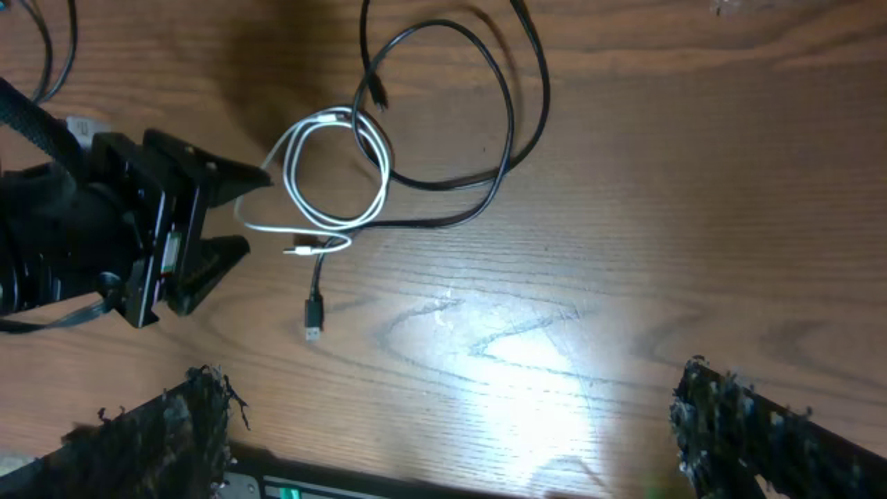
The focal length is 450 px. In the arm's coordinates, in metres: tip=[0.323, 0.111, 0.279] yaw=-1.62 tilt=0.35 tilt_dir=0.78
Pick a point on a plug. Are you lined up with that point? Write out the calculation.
Plug: at (315, 302)
Spot straight below the gripper: (532, 223)
Error right in the image: about -0.203 m
Error up in the image: about -0.086 m
Image right, in the arm's axes = (cos(yaw), sin(yaw)) = (cos(-1.62), sin(-1.62)) = (-0.049, -0.999)
Image up, in the arm's axes = (-sin(yaw), cos(yaw)) = (0.999, -0.049)
Move = error right * image right + error up * image up = -0.203 * (-0.049, -0.999) + (-0.086) * (0.999, -0.049) = (-0.076, 0.207) m
New position = tip + move = (0.323, 0.111) + (-0.076, 0.207) = (0.247, 0.318) m
Length of the move = sqrt((-0.076)^2 + 0.207^2) = 0.221 m
Lined up (within 0.02 m)? 0.221 >= 0.02, so no
